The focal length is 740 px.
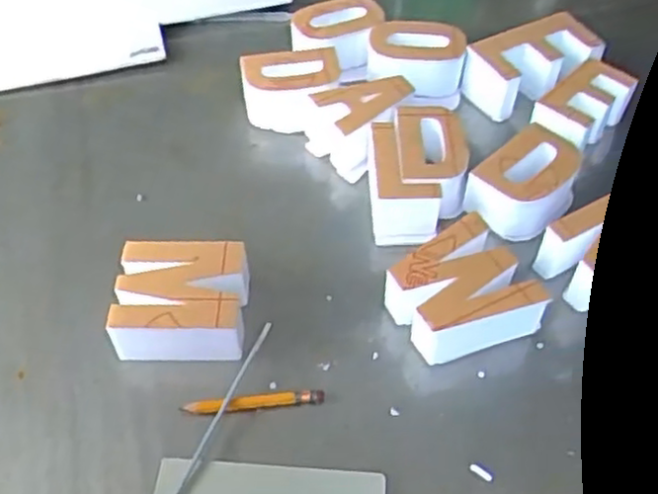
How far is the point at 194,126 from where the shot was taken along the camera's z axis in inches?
25.74

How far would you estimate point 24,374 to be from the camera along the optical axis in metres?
0.484

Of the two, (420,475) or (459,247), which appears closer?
(420,475)

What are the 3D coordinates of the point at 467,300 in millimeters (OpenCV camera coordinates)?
(89, 35, 474)

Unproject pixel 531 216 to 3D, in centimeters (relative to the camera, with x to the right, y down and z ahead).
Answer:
(15.0, -2.2, 54.8)

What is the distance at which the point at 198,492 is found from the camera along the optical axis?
0.438 m

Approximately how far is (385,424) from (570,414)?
0.390 feet

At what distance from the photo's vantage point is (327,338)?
1.676 feet

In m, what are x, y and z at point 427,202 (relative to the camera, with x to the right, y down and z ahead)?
(0.071, -0.033, 0.533)

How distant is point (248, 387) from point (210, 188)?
0.192m

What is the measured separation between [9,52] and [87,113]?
0.952 meters

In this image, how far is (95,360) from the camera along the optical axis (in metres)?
0.496

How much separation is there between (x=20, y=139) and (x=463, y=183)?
0.382m

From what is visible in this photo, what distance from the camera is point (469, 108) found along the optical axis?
66.5 centimetres

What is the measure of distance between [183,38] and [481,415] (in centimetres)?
46.8

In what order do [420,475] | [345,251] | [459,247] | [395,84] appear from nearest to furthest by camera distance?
[420,475] < [459,247] < [345,251] < [395,84]

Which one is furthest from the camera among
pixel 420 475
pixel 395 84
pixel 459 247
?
pixel 395 84

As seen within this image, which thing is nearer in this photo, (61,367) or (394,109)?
(61,367)

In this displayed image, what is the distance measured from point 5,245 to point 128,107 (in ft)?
0.577

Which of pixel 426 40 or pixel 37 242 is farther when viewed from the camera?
pixel 426 40

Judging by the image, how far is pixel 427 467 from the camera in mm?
454

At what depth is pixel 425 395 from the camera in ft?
1.612

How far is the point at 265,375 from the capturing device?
1.599 feet
